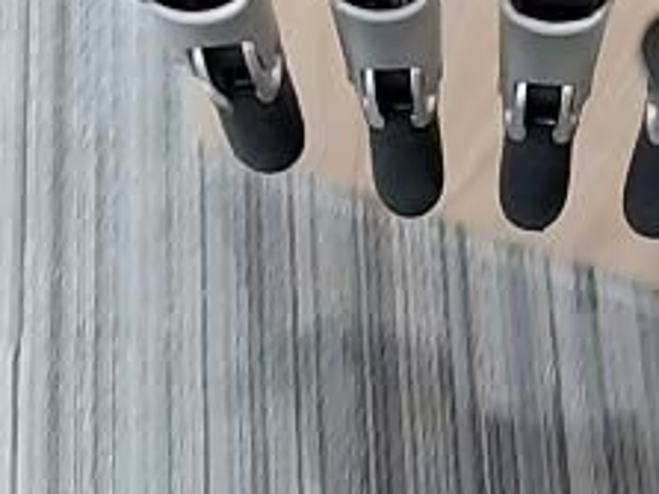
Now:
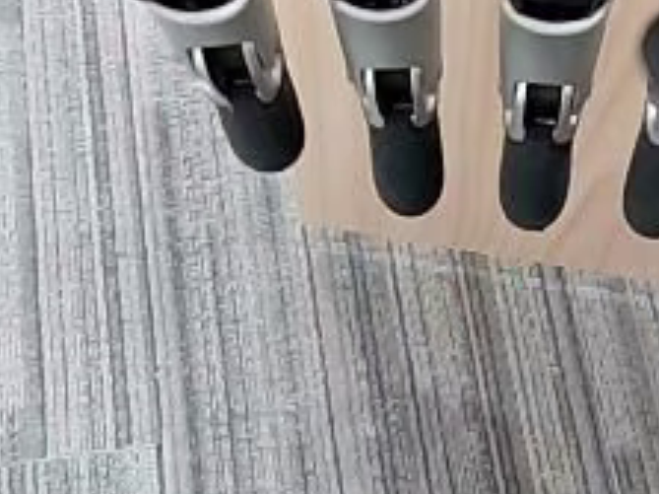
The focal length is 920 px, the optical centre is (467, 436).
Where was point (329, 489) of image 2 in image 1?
[193, 418]
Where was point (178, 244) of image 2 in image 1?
[63, 138]
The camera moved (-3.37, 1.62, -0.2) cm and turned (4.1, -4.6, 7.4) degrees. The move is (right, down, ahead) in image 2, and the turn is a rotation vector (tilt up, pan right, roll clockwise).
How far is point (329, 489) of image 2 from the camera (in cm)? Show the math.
In image 1: (193, 418)
Lens distortion: small
With the camera's turn undone = (193, 418) rotated by (-4.1, 4.6, -7.4) degrees = (275, 514)
Shift in x = 275 − 329 = -54 px
Pixels from centre = 275 − 467 = -192 px
Depth = (focal length × move right − pixels from centre × move ahead) / shift = (920 × (-3.37) − (-192) × (-0.2)) / (-54) = (-3100.4 − 38.4) / (-54) = -3138.8 / (-54) = 58.1 cm
